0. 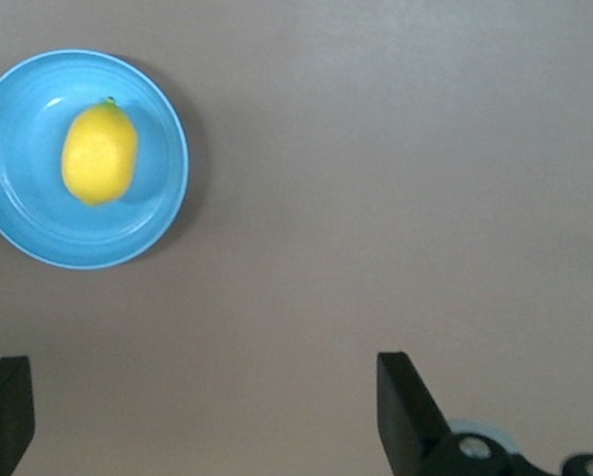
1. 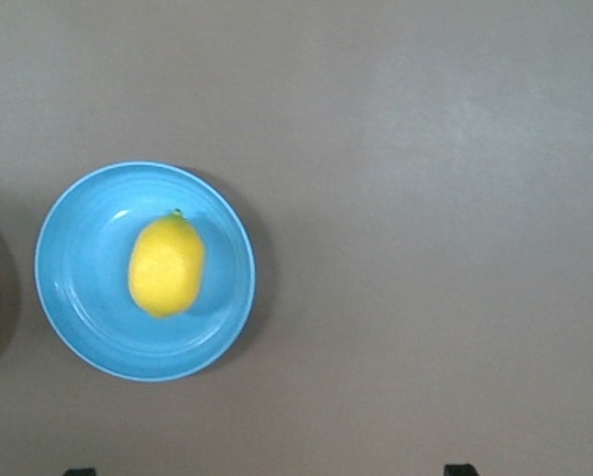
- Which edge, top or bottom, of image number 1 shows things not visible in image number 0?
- top
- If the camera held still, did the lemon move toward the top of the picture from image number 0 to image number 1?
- no
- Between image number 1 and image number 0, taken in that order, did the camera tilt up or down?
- down
